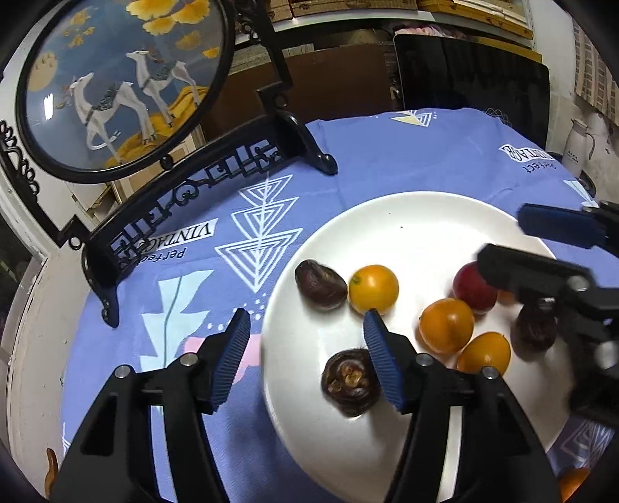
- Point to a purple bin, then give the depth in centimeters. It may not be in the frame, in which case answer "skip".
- skip
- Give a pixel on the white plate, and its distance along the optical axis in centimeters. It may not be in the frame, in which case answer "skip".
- <406, 216>, 21 centimeters
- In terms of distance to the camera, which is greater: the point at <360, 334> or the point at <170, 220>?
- The point at <170, 220> sits farther back.
